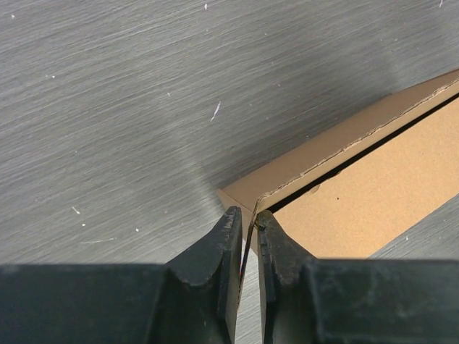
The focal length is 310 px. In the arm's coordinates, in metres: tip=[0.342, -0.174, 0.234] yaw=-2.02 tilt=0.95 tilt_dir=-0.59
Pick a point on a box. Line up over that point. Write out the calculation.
Box: pixel (352, 187)
Where the gripper would land: (215, 202)
Gap right in the image ≈ 0.068 m
Gap up in the image ≈ 0.012 m
Image right, in the arm's axes = (cos(yaw), sin(yaw)) = (cos(-2.02), sin(-2.02)) = (-0.434, -0.901)
Image up, in the arm's axes = (-sin(yaw), cos(yaw)) = (0.901, -0.434)
Move = gap right · image right + gap up · image up = 0.068 · (-0.434, -0.901) + 0.012 · (0.901, -0.434) = (-0.019, -0.066) m
Goal = tip + move = (0.342, -0.174) + (-0.019, -0.066) = (0.323, -0.240) m
Distance to move = √((-0.019)² + (-0.066)²) = 0.069 m
Lined up to begin with (within 0.02 m)? 0.069 ≥ 0.02, so no
